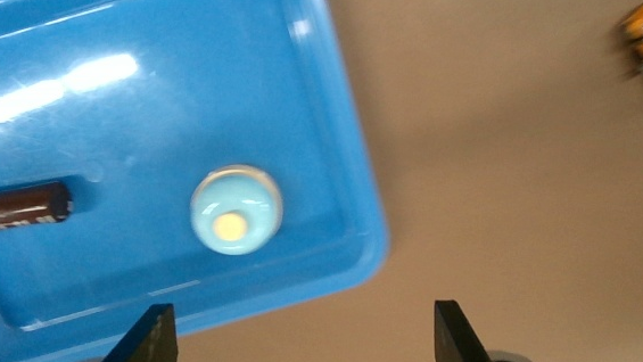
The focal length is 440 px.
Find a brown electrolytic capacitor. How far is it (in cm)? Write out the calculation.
Position in the image: (43, 204)
Edge pixels: (14, 189), (20, 225)
Size in pixels = √((20 − 14)² + (225 − 189)²) = 36 px
Real size ≈ 2.5 cm
Depth = focal length × real size ÷ size in pixels = 440 × 2.5 ÷ 36 = 30.6 cm
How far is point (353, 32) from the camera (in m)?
0.314
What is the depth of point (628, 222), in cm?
36.3
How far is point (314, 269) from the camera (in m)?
0.335
